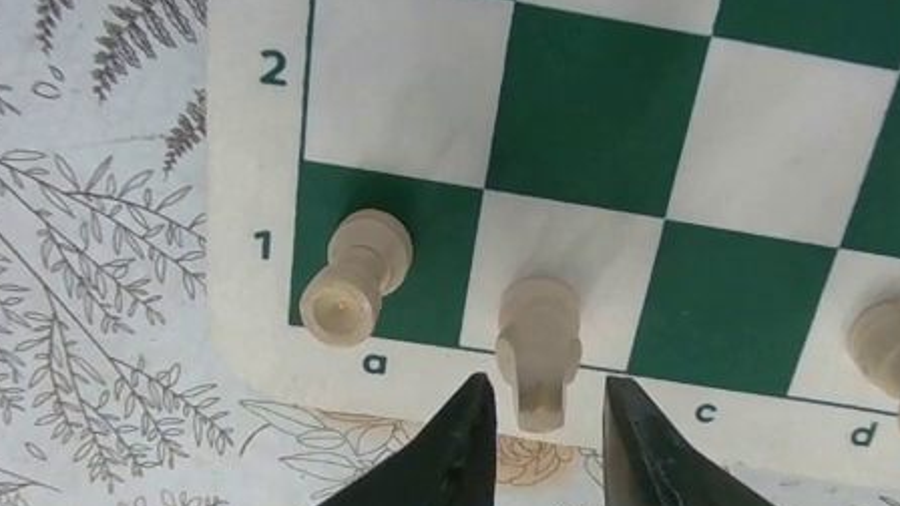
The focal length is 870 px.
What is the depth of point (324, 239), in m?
0.180
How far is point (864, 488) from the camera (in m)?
0.209
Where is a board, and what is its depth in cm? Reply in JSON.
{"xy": [621, 27], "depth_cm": 16.2}
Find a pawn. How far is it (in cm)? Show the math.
Position in the image: (344, 296)
Endpoints: (328, 264), (385, 294)
Apparent span = sqrt((385 - 328)^2 + (294 - 264)^2) = 64 px
Real span ≈ 1.1 cm
Depth = focal length * real span / apparent span = 870 * 1.1 / 64 = 15.0 cm
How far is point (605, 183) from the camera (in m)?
0.174
